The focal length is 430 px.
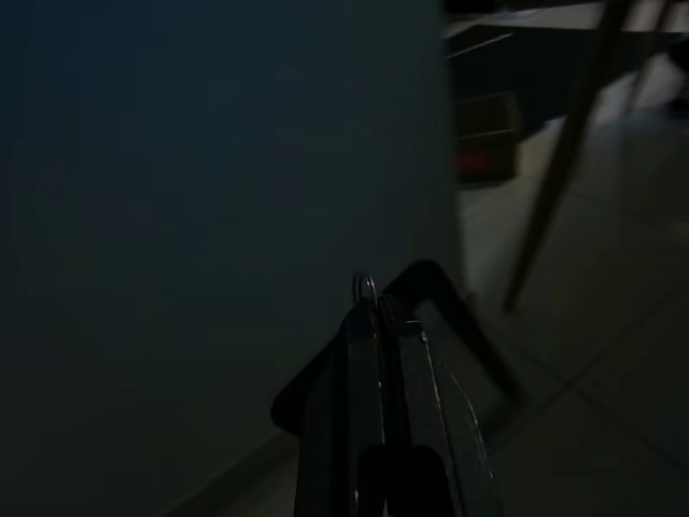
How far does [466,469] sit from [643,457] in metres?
0.988

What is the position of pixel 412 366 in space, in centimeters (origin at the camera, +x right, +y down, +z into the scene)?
(1.3, 1.9, 7.8)

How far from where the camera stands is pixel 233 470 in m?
0.865

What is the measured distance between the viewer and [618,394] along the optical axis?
0.871 m

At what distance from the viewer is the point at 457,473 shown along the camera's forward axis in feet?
0.208

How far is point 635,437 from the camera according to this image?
32.56 inches

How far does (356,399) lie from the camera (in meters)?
0.074

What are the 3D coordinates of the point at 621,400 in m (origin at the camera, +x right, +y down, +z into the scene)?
(0.565, 0.285, 0.865)

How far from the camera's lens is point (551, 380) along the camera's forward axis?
914 millimetres

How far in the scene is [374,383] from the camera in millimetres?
77

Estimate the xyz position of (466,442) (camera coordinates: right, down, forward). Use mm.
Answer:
(19, 29, 68)

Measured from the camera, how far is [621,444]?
2.707ft

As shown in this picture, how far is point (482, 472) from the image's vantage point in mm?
64
